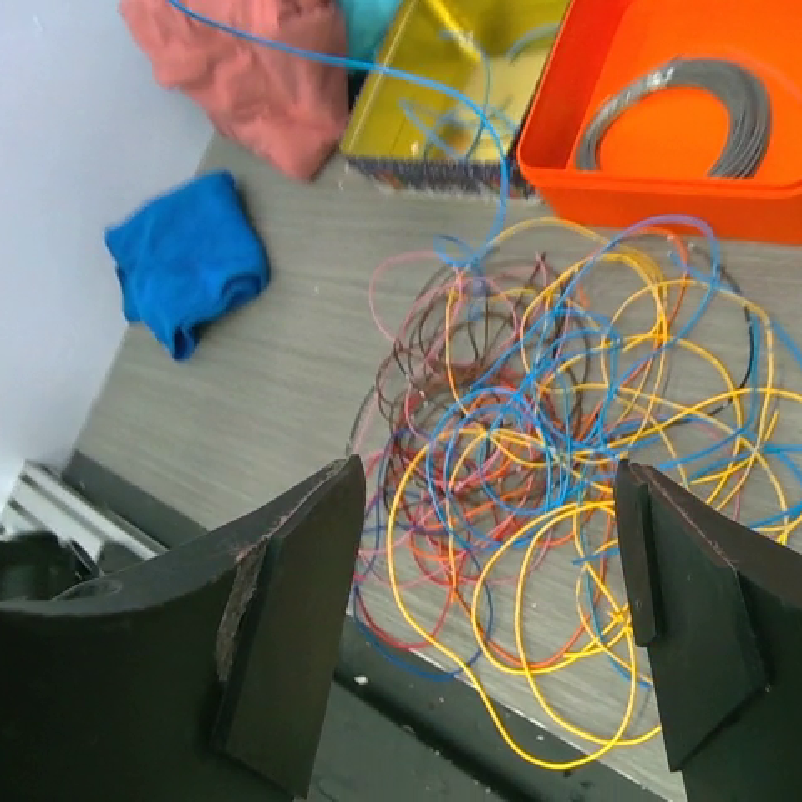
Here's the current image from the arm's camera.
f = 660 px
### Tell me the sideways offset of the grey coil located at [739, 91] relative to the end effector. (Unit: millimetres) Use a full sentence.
The lateral shift required before the jaws line up with the grey coil located at [739, 91] is 145 mm right.

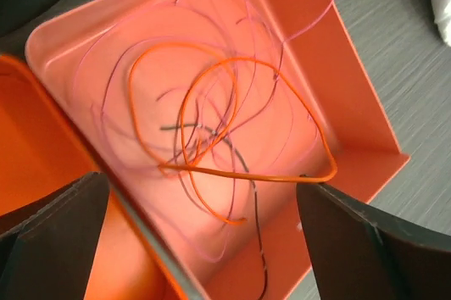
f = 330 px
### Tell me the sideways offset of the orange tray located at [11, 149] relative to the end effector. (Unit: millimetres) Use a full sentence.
The lateral shift required before the jaws line up with the orange tray located at [11, 149] is 112 mm left.

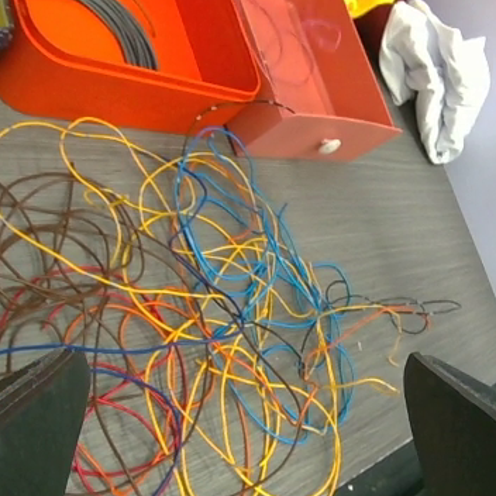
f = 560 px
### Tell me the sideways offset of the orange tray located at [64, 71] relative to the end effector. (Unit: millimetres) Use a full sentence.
The lateral shift required before the jaws line up with the orange tray located at [64, 71] is 103 mm left.

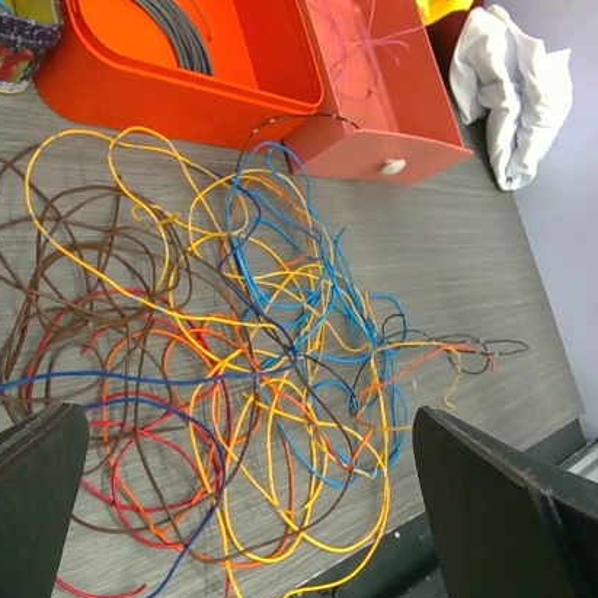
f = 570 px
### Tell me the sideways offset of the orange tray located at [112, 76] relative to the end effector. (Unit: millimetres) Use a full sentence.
The lateral shift required before the jaws line up with the orange tray located at [112, 76] is 72 mm left.

